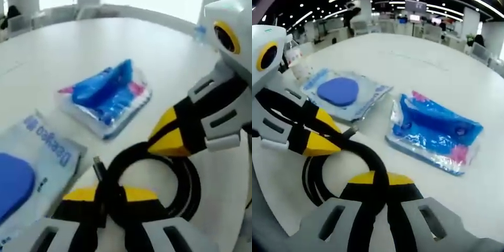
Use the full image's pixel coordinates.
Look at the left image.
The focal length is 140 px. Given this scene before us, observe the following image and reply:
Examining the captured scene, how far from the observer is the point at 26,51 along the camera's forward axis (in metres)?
0.347

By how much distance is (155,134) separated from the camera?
0.506 feet

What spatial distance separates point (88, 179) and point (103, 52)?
1.142 ft

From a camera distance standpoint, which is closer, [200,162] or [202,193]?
[202,193]

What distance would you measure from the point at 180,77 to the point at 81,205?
347mm

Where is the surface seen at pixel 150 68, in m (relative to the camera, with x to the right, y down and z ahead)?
(0.065, -0.143, 0.327)

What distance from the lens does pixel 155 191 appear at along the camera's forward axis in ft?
0.443

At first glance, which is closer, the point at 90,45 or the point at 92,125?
the point at 92,125

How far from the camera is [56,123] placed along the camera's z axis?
0.170 meters

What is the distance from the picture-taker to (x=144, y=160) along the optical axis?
0.158 metres

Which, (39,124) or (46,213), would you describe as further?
(39,124)

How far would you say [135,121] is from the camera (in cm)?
19.6

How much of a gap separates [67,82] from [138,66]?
0.176m

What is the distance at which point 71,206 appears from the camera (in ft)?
0.231

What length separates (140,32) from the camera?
0.693 meters

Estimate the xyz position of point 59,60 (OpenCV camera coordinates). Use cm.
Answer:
(-16.3, -16.8, 29.8)

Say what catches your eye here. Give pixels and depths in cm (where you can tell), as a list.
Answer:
- glossy blue pouch [107,97]: 19.8 cm
- round white table [11,72]: 24.7 cm
- coiled black cable [156,183]
- flat crinkled packet [8,183]: 9.5 cm

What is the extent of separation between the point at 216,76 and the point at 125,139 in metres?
0.130
